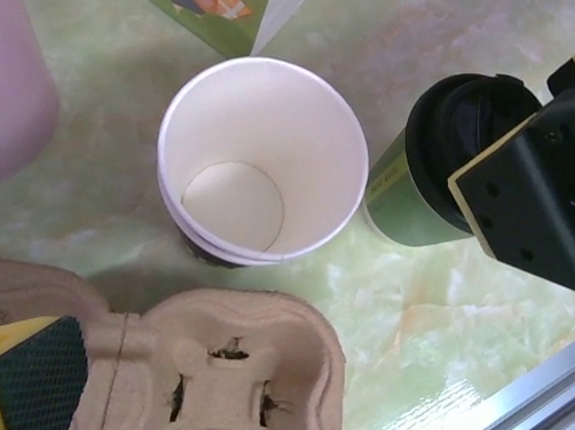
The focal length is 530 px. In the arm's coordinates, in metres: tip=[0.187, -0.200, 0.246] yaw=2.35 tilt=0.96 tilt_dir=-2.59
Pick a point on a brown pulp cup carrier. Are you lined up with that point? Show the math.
Brown pulp cup carrier: pixel (197, 375)
Going straight down, the gripper lands at: (212, 354)
Gap right in the image ~ -0.006 m
Gap up in the image ~ -0.011 m
Image right, in the arm's axes = (cos(yaw), sin(yaw)) = (cos(2.35), sin(2.35)) = (-0.703, 0.711)
Image up, in the arm's axes = (-sin(yaw), cos(yaw)) = (-0.711, -0.703)
Move = gap right * image right + gap up * image up = -0.006 * (-0.703, 0.711) + (-0.011) * (-0.711, -0.703) = (0.012, 0.003) m
Target = tip + move = (0.187, -0.200) + (0.012, 0.003) = (0.199, -0.197) m
Distance to move = sqrt(0.012**2 + 0.003**2) = 0.012 m
Lined up (within 0.02 m)? 0.012 < 0.02, so yes
